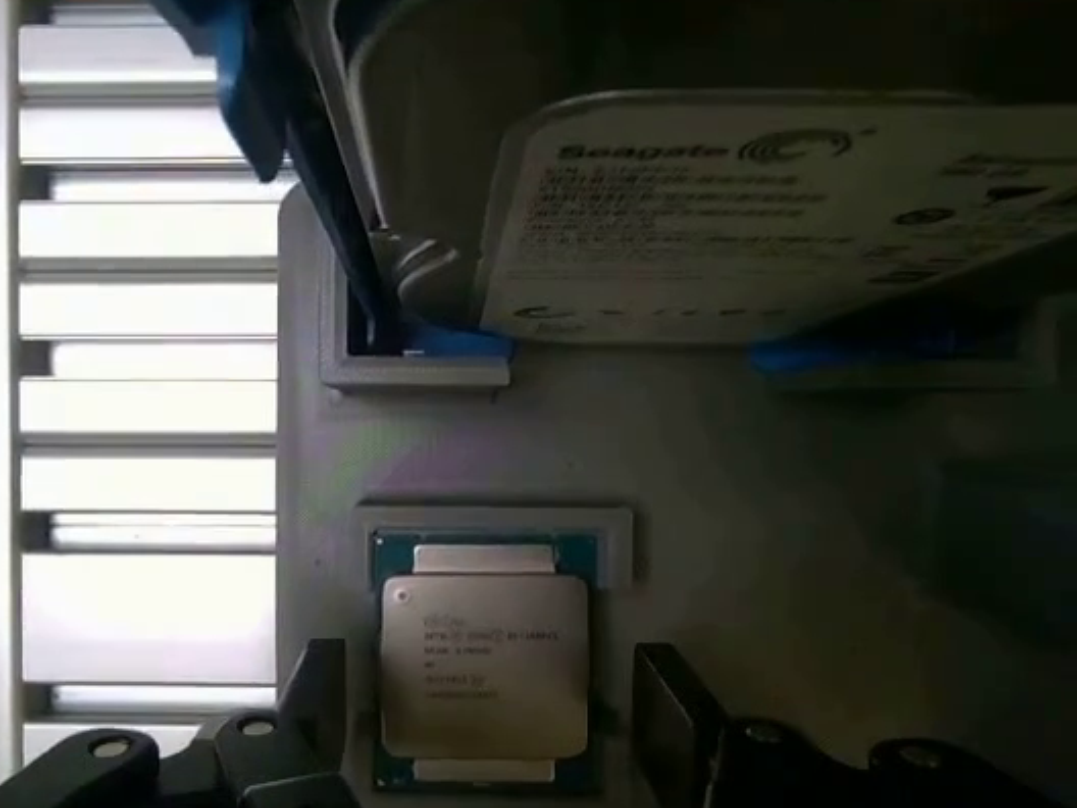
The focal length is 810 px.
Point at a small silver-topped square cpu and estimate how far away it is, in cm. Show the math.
Position in the image: (486, 670)
Endpoints: (380, 667), (588, 667)
Size in the image = 588 - 380 = 208 px
Real size ~ 4.2 cm
Distance = focal length * real size / size in the image = 810 * 4.2 / 208 = 16.4 cm
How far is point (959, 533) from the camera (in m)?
0.166
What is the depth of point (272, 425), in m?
0.182
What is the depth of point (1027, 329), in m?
0.135
